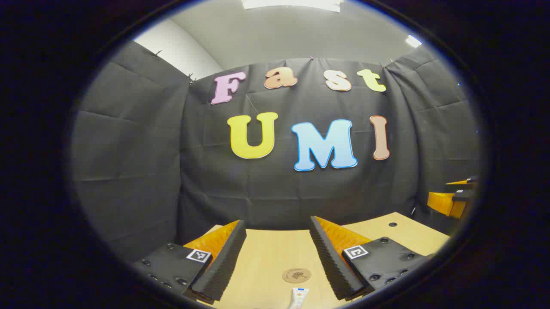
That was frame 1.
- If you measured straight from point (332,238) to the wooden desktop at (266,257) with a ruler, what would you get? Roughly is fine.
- 51cm
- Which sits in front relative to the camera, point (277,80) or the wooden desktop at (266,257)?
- the wooden desktop at (266,257)
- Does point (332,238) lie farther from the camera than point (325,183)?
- no
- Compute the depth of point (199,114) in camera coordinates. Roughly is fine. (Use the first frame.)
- 87cm
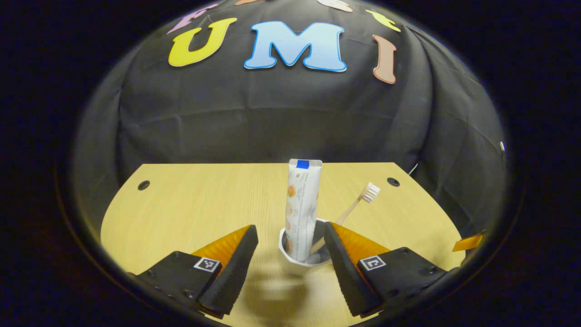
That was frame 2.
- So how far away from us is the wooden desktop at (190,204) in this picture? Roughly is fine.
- 27cm
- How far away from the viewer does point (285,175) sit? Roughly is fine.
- 42cm
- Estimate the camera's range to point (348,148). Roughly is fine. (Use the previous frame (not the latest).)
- 77cm
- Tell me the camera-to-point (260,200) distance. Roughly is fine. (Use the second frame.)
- 32cm
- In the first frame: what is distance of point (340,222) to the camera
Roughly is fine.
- 71cm
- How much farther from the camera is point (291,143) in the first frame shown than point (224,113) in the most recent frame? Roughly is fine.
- 32cm
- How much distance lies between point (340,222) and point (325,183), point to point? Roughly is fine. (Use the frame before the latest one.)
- 33cm
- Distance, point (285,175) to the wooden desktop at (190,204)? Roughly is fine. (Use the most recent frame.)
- 28cm
